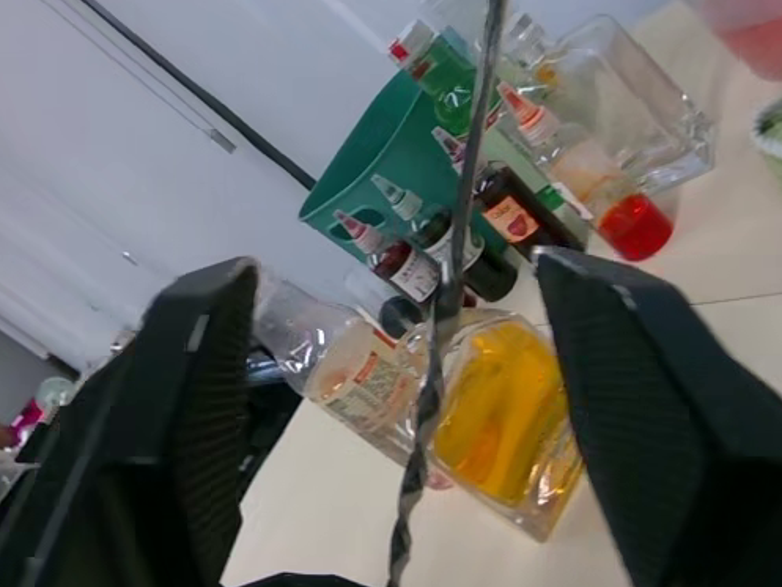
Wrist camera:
Query: To switch this shot from landscape to portrait, suppose you rotate it a quarter turn to the left, counterclockwise. Would the bottle at (628, 221) then sit above or below the cap at (416, 40)?
Result: Above
Query: Imagine looking back at the camera from the far side of the scene. Would the bottle at (628, 221) be on your right or left compared to the cap at (416, 40)?
Result: Left
Query: After rotating the image 180 degrees, would the cap at (416, 40) be shown higher than the bottle at (628, 221)?
Result: No
